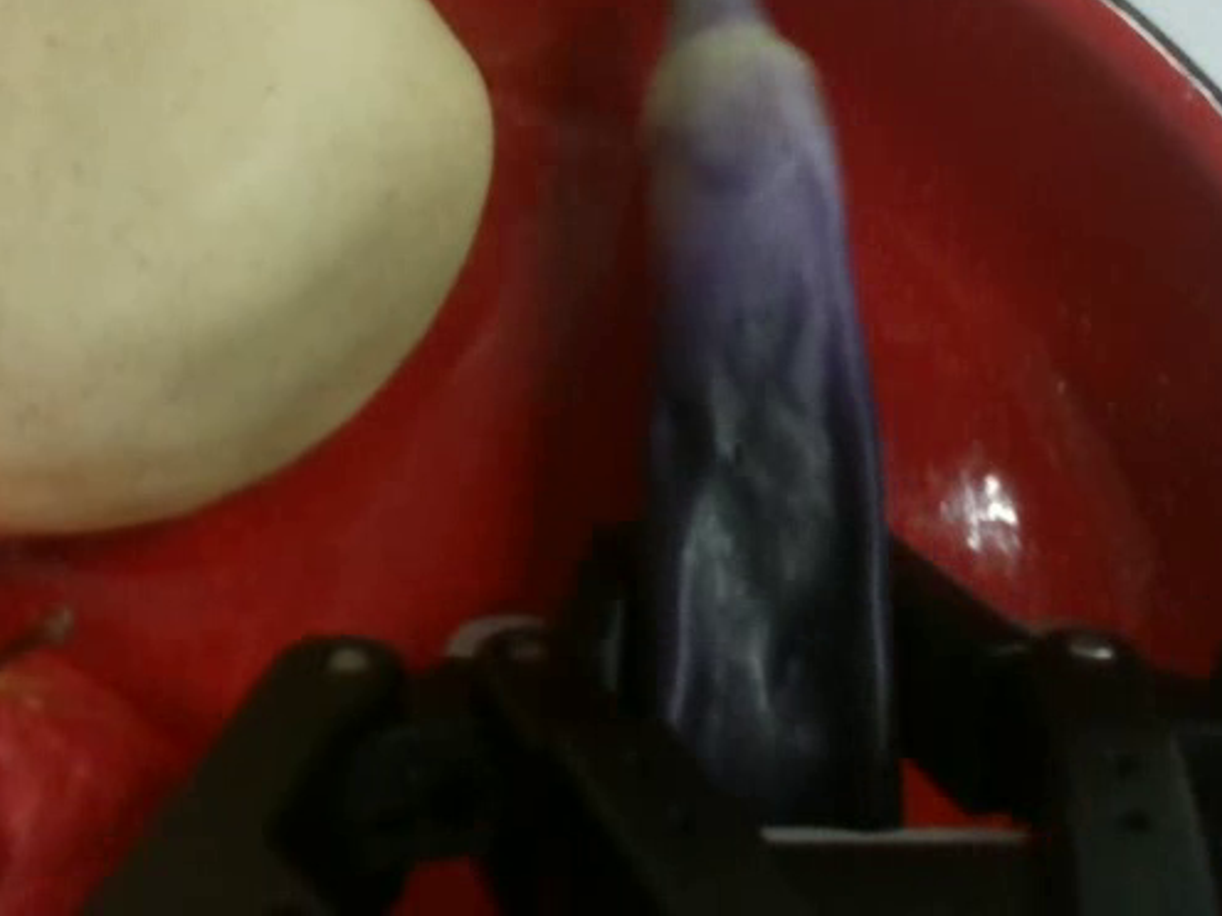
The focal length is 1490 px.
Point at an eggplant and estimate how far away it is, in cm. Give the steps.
Pixel: (759, 596)
Edge pixels: (658, 376), (867, 364)
Size in the image = sqrt((867 - 658)^2 + (376 - 364)^2) = 209 px
Actual size: about 2.2 cm
Depth = focal length * actual size / size in the image = 1490 * 2.2 / 209 = 15.7 cm
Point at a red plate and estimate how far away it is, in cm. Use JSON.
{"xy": [1072, 213], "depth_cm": 20.2}
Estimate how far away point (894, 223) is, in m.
0.215
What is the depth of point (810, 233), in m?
0.162
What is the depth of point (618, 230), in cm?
21.9
